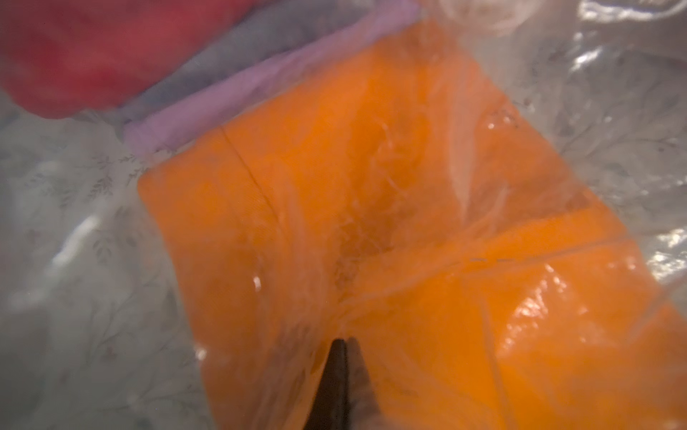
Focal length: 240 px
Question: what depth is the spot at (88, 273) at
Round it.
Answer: 0.19 m

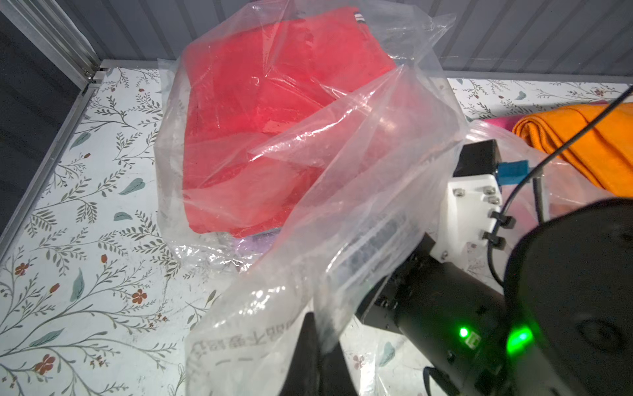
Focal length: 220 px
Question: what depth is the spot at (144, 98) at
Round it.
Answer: 0.35 m

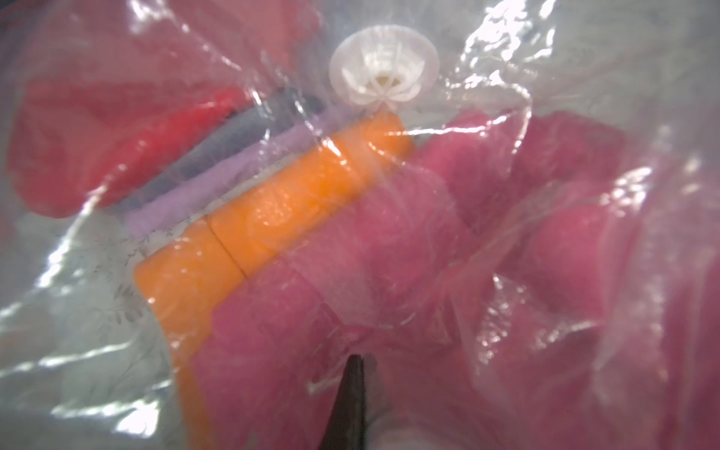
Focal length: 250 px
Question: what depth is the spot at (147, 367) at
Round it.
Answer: 0.21 m

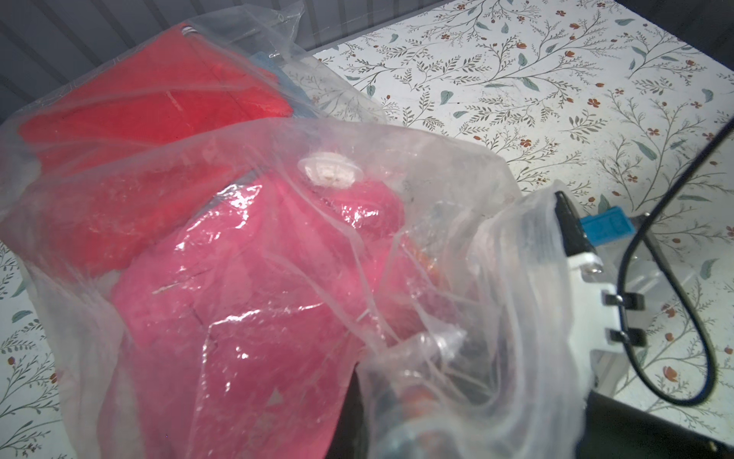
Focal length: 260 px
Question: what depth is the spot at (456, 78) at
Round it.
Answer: 0.41 m

